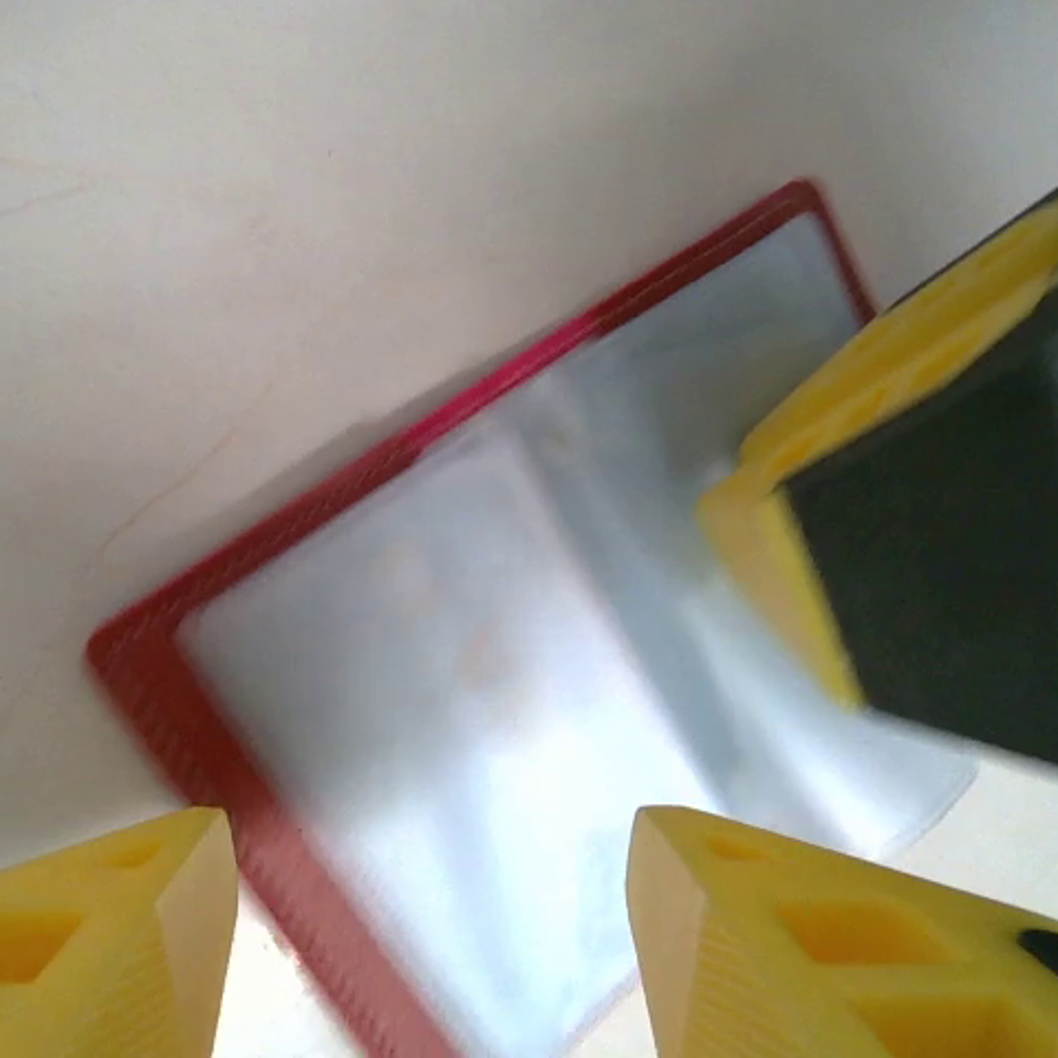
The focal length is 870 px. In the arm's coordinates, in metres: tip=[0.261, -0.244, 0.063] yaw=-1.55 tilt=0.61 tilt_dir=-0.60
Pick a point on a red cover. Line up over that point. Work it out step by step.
Red cover: pixel (139, 662)
Where the gripper would land: (321, 762)
Gap right in the image ≈ -0.027 m
Gap up in the image ≈ 0.017 m
Image right, in the arm's axes = (cos(yaw), sin(yaw)) = (cos(-1.55), sin(-1.55)) = (0.021, -1.000)
Image up, in the arm's axes = (-sin(yaw), cos(yaw)) = (1.000, 0.021)
Move = gap right · image right + gap up · image up = -0.027 · (0.021, -1.000) + 0.017 · (1.000, 0.021) = (0.016, 0.027) m
Target = tip + move = (0.261, -0.244) + (0.016, 0.027) = (0.277, -0.217) m
Distance to move = √(0.016² + 0.027²) = 0.031 m
Lined up before moving (within 0.02 m)? 0.031 ≥ 0.02, so no
